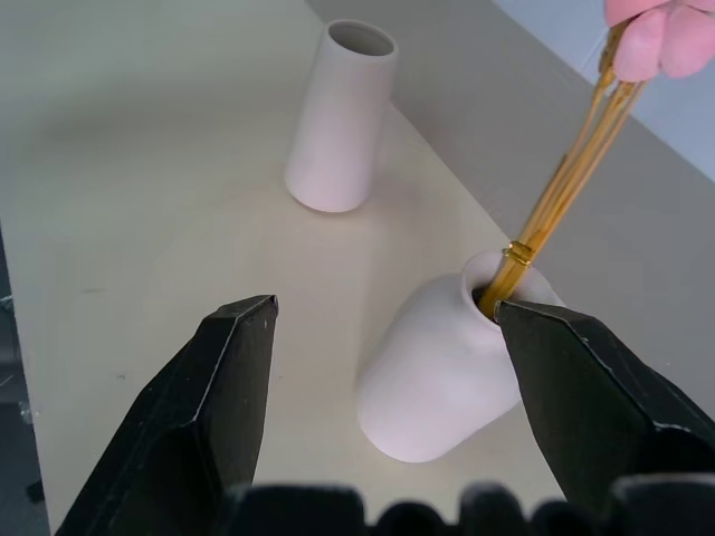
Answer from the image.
How far from the point at (368, 235) is the point at (667, 392)?
A. 7.8 inches B. 13.5 inches
B
The point at (368, 235) or the point at (164, 432), which one's closer?
A. the point at (164, 432) B. the point at (368, 235)
A
How far does the point at (594, 366) lie from the point of view of this shot?
A. 2.7 inches B. 1.5 inches C. 4.9 inches
A
